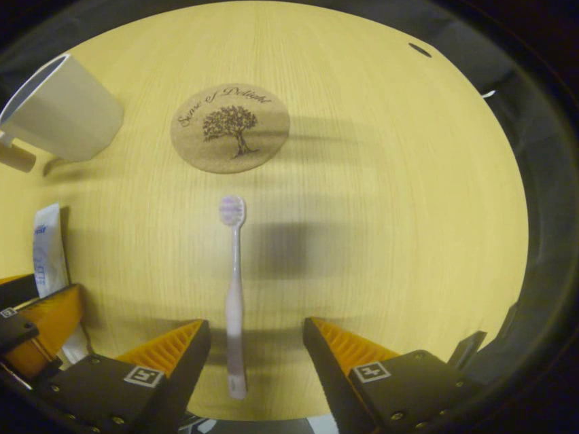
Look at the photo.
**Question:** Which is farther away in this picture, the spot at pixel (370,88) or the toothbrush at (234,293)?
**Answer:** spot at pixel (370,88)

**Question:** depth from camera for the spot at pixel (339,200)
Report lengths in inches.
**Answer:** 6.2

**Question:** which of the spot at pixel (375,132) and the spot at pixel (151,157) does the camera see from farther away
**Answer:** spot at pixel (375,132)

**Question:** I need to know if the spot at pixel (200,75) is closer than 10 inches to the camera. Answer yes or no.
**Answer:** Yes

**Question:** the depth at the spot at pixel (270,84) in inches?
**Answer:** 6.5

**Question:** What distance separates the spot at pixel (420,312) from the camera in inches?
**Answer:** 6.3

